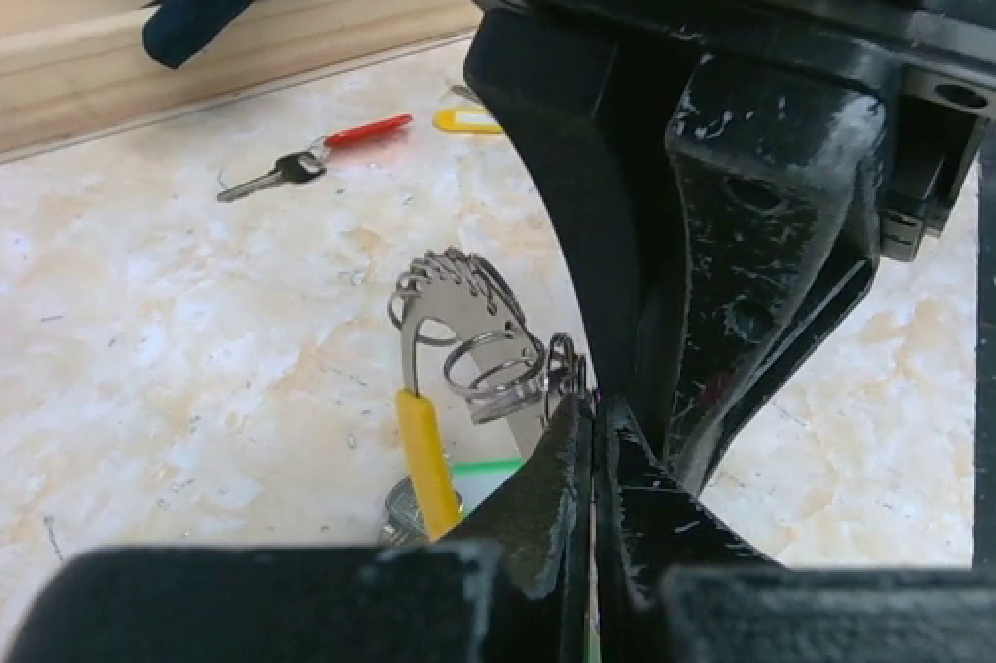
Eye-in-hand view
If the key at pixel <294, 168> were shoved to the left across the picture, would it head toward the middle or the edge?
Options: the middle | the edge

the edge

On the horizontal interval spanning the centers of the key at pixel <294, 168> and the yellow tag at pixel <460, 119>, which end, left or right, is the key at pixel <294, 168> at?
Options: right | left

left

